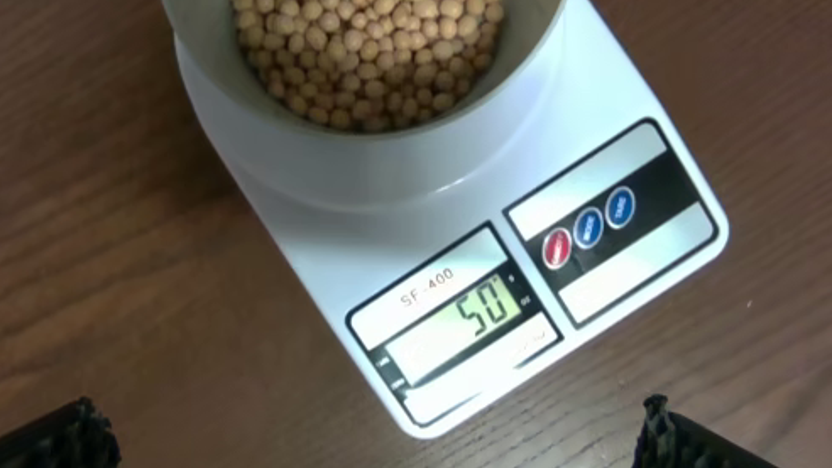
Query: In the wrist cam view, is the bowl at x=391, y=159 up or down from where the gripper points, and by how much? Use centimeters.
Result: up: 1.9
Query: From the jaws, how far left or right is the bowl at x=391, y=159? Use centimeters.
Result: right: 0.5
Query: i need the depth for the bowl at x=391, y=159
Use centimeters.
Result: 17.9
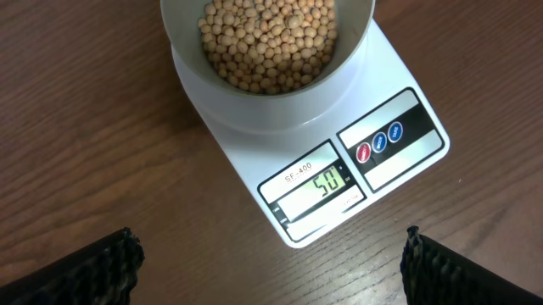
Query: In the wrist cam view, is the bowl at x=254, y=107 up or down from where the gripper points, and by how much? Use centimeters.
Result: up: 2.0
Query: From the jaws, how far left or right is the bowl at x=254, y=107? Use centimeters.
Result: left: 1.2
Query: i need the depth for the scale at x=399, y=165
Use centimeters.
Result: 21.2
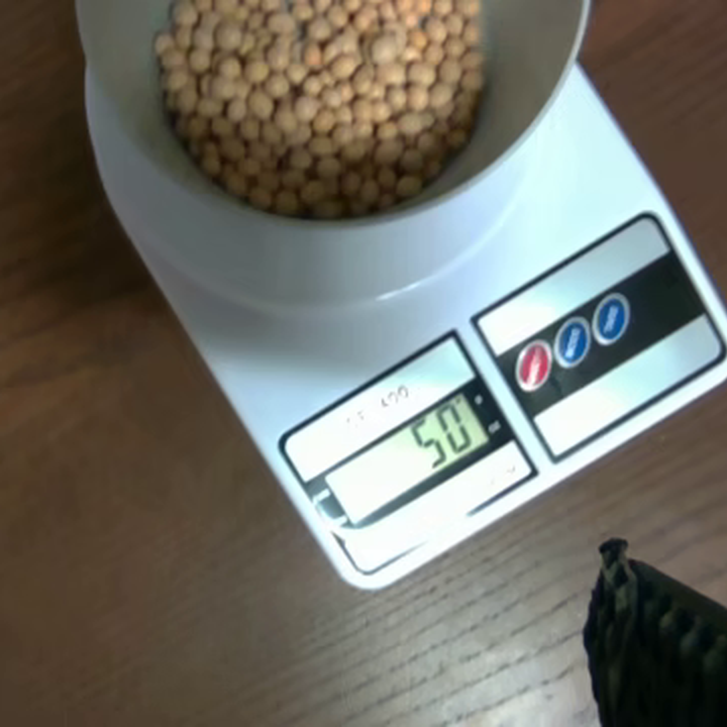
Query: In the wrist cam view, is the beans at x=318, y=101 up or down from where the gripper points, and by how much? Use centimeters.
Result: up: 5.8
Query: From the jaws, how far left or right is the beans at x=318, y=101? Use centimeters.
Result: right: 1.0
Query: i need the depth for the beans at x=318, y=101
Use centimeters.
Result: 17.7
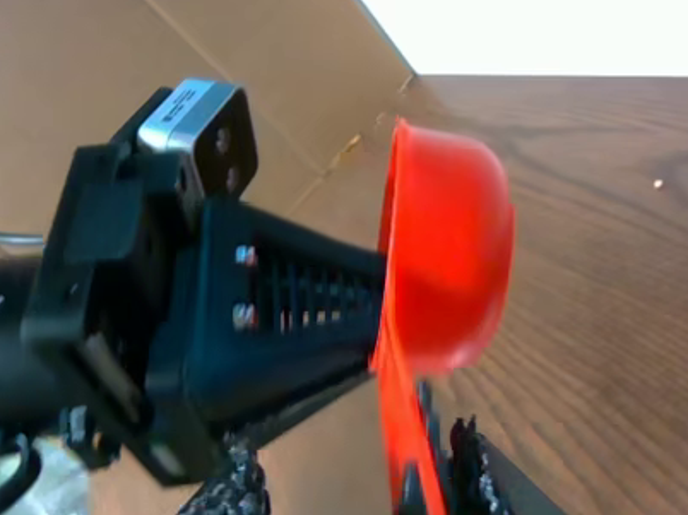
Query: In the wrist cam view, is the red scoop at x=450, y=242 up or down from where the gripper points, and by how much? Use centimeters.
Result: up: 3.0
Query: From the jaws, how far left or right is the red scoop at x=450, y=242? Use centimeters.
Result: right: 2.4
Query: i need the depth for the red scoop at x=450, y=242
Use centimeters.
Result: 12.1
